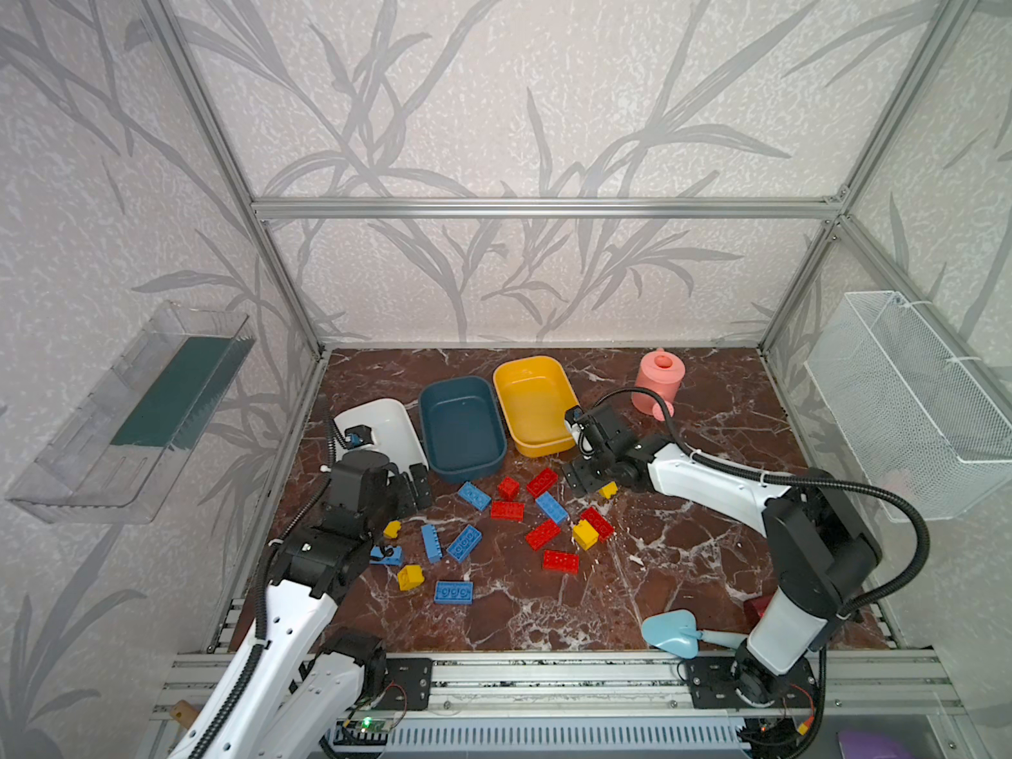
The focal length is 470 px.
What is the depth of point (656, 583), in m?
0.853
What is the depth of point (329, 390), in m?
1.156
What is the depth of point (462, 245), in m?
1.051
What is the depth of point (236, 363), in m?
0.762
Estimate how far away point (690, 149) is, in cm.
89.9
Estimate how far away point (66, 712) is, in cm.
59.2
